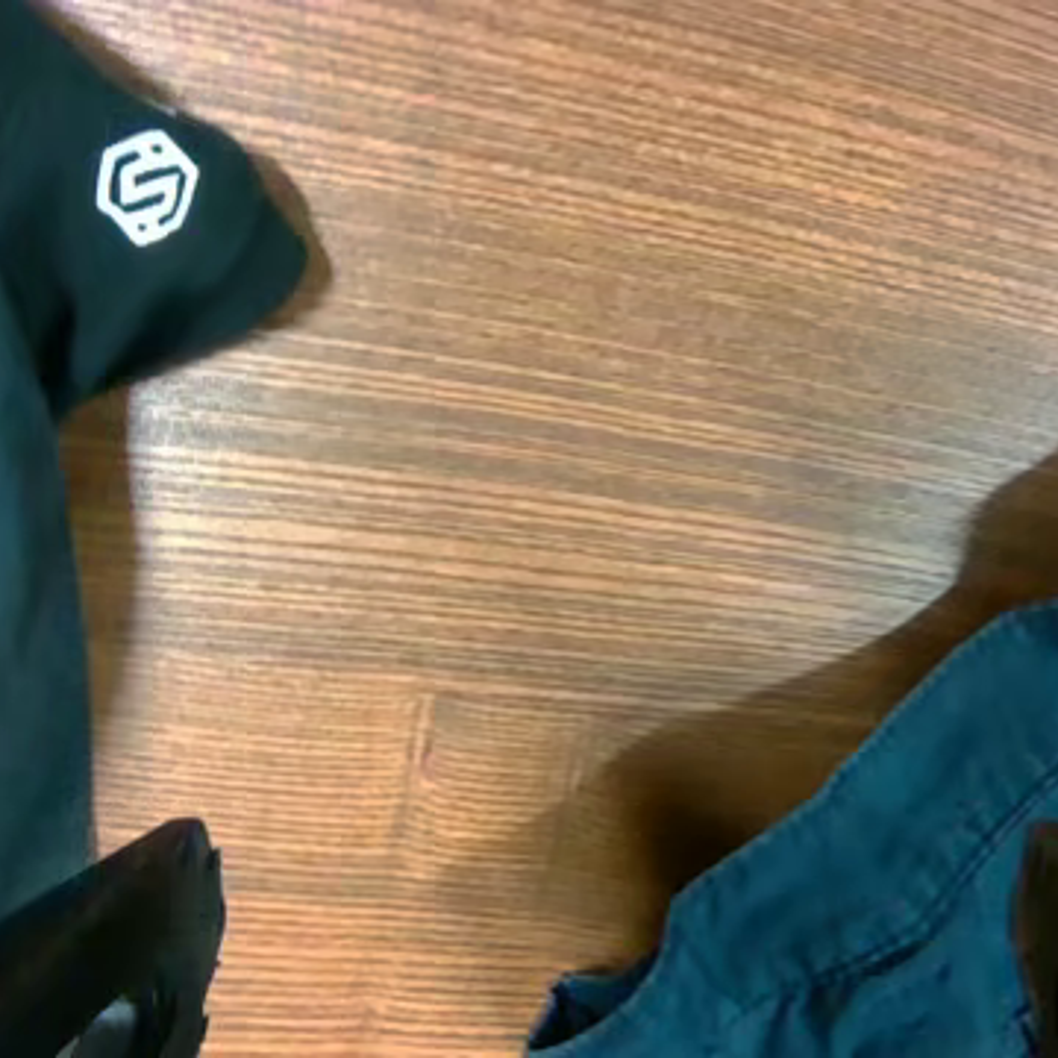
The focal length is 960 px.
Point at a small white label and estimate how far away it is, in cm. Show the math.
Location: (148, 174)
Edges: (113, 217), (179, 151)
Size in the image = √((179 - 113)² + (217 - 151)²) = 93 px
True size ≈ 1.7 cm
Distance = focal length × true size / size in the image = 960 × 1.7 / 93 = 17.5 cm
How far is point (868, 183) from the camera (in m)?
0.212
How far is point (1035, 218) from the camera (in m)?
0.221
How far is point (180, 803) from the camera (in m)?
0.201
